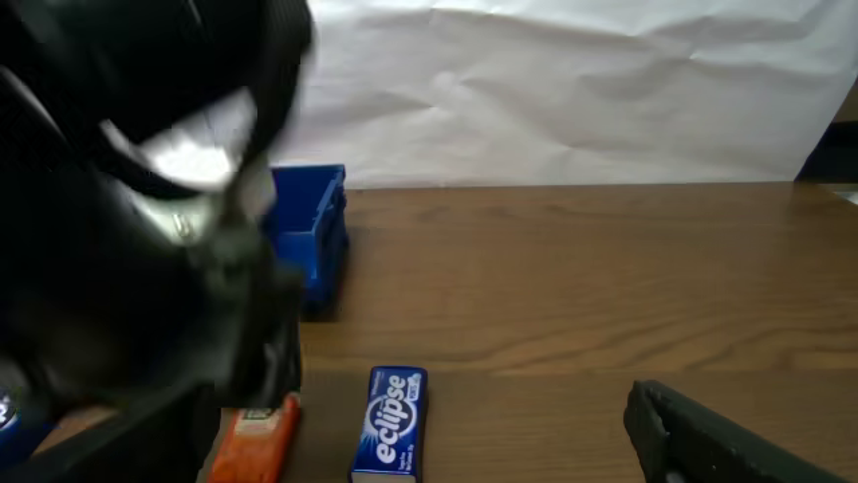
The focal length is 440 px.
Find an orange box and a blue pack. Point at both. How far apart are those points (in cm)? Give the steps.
Orange box: at (256, 436), depth ≈ 26.0 cm
Blue pack: at (390, 423), depth ≈ 26.4 cm
Gap in the image plane ≈ 8.0 cm
Depth gap = 26.4 − 26.0 = 0.4 cm
Total distance = √(gap in the image plane² + depth gap²) = √(8.0² + 0.4²) = 8.0 cm
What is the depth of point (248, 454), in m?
0.251
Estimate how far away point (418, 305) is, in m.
0.394
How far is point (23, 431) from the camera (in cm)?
26.6
